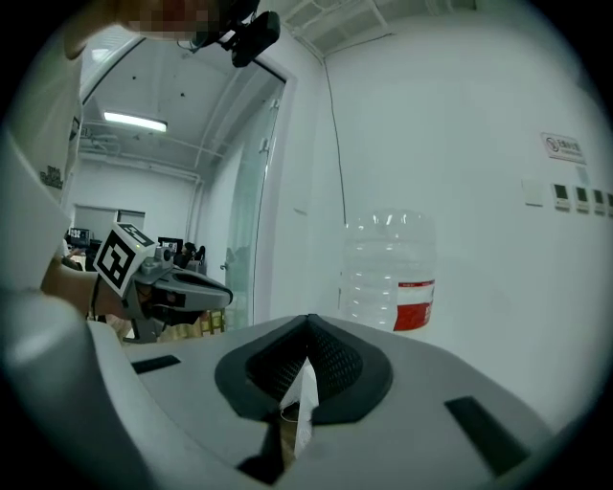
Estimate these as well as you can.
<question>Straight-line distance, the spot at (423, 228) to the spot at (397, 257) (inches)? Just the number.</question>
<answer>3.5</answer>
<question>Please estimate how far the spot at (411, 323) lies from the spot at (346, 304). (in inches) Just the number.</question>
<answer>5.9</answer>
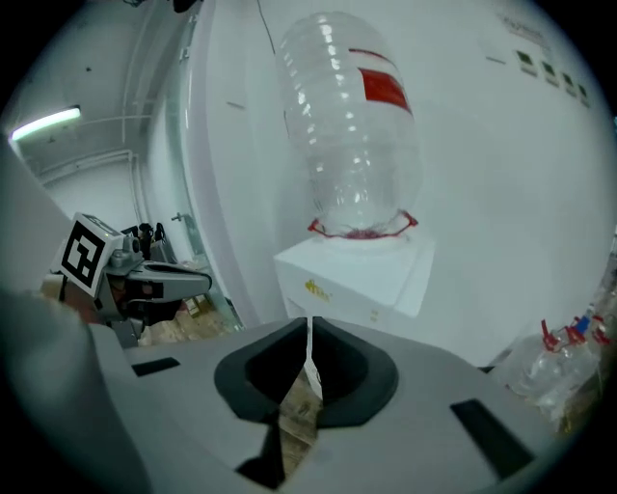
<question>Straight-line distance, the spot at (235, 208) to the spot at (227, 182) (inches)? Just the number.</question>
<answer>4.2</answer>
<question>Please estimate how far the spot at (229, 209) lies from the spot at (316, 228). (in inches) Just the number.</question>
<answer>15.5</answer>
